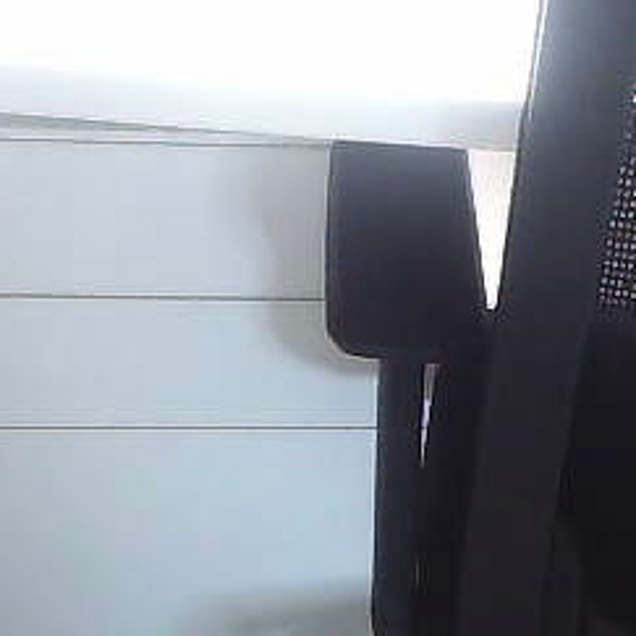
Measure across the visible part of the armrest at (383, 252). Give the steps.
True size ≈ 8.1 cm
Opposite edges: (325, 252), (477, 252)
Apparent size = 477 - 325 = 152 px
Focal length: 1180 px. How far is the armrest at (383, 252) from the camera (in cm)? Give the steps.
Depth = focal length · true size / apparent size = 1180 · 8.1 / 152 = 62.9 cm
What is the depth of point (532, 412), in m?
0.475
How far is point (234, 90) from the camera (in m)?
0.517
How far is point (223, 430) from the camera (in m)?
0.982
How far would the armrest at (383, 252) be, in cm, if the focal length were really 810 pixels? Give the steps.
Depth = focal length · true size / apparent size = 810 · 8.1 / 152 = 43.2 cm
